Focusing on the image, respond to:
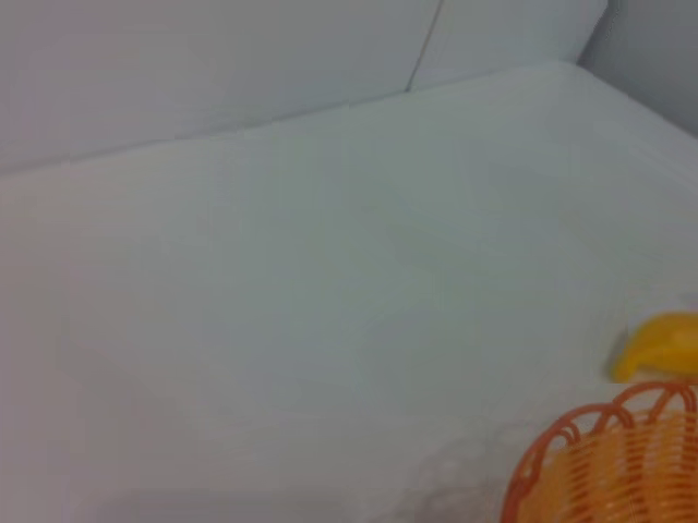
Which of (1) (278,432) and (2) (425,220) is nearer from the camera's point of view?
(1) (278,432)

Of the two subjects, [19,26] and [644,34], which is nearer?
[19,26]

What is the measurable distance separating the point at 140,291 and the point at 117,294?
0.45 inches

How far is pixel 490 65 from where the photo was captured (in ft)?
2.269

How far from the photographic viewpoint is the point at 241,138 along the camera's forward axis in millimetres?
486

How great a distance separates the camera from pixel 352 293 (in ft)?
1.276

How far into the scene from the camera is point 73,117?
0.385m

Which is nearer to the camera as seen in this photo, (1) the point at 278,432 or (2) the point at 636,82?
(1) the point at 278,432

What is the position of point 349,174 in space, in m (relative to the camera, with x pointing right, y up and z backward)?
(0.006, 0.067, -0.491)

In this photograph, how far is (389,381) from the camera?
34.3 centimetres

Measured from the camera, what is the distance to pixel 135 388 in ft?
0.975

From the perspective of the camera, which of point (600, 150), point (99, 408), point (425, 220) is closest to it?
point (99, 408)

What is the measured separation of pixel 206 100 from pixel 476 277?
0.215m

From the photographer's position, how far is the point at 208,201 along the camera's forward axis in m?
0.419

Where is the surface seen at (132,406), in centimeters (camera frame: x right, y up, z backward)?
(-9.1, -6.2, -29.0)

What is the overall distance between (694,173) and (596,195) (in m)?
0.167

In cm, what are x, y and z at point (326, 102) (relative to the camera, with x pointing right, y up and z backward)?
(-1.2, 13.2, -54.3)

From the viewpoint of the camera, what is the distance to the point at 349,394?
1.077 ft

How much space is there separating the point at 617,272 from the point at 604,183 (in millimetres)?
139

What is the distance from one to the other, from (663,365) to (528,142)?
285 mm

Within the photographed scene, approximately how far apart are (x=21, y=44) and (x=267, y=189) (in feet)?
0.553

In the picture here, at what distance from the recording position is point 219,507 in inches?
10.43

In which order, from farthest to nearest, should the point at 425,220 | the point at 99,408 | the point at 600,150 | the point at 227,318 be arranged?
the point at 600,150 → the point at 425,220 → the point at 227,318 → the point at 99,408
